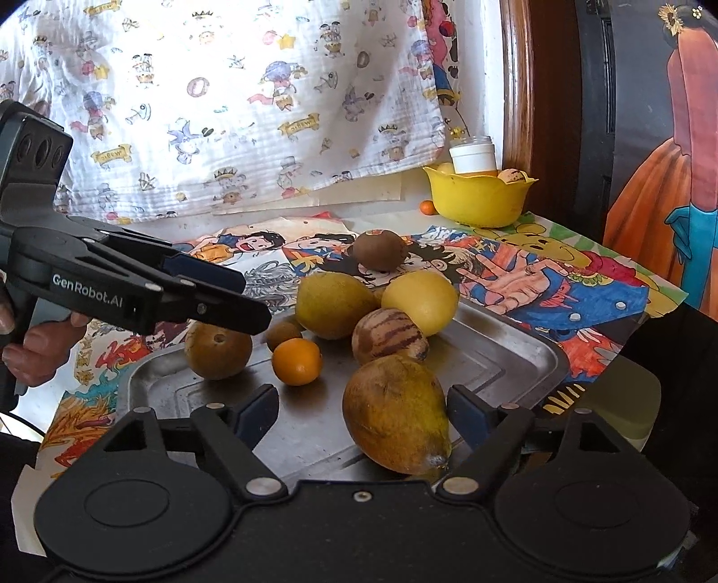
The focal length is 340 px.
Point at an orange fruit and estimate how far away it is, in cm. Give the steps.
Location: (297, 357)
Opposite edges: (273, 367), (321, 356)
Size in pixels = sqrt((321 - 273)**2 + (367 - 356)**2) = 49 px
True size ~ 3.4 cm
Distance = focal length * true size / size in pixels = 340 * 3.4 / 49 = 23.6 cm
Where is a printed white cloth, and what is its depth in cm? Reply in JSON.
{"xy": [188, 106], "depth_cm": 38.3}
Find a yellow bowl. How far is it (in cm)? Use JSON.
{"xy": [477, 201], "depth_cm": 52.1}
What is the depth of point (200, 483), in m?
0.052
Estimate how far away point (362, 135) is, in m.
0.553
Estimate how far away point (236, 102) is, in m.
0.408
